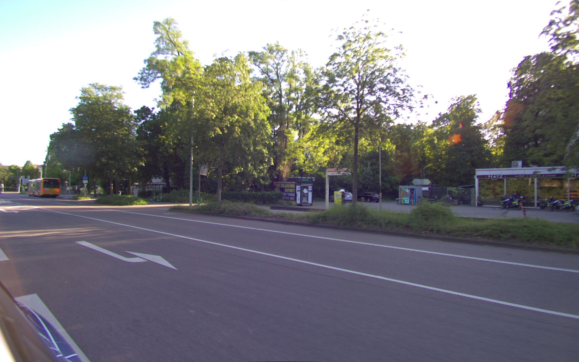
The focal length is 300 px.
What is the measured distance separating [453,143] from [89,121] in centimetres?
5110

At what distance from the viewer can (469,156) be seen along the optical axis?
4517 cm

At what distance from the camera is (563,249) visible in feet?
27.5

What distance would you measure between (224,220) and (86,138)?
24.6 m

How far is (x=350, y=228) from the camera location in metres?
12.7

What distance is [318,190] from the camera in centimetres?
4480

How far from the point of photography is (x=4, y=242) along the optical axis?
8.34 meters

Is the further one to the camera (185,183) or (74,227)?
(185,183)

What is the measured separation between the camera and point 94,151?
31.1 metres

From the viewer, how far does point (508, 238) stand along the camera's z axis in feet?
30.8

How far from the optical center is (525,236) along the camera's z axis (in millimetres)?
9273

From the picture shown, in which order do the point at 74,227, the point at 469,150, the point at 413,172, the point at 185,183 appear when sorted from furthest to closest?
the point at 413,172 → the point at 469,150 → the point at 185,183 → the point at 74,227

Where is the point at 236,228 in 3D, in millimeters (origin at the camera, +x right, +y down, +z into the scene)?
(-1944, 1906, 12117)

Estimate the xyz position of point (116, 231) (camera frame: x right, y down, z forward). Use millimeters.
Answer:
(-5798, 1732, 10328)

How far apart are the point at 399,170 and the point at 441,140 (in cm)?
2256

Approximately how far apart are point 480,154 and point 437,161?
7334 millimetres

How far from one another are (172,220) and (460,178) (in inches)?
1814

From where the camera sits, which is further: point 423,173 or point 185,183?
point 423,173

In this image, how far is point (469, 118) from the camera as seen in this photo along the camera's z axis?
155ft

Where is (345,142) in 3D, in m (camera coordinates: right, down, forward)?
(2.74, -1.67, 13.66)

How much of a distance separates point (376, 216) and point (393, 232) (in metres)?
1.29

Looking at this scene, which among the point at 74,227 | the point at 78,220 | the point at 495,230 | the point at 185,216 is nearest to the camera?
the point at 495,230

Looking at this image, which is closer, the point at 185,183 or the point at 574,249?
the point at 574,249
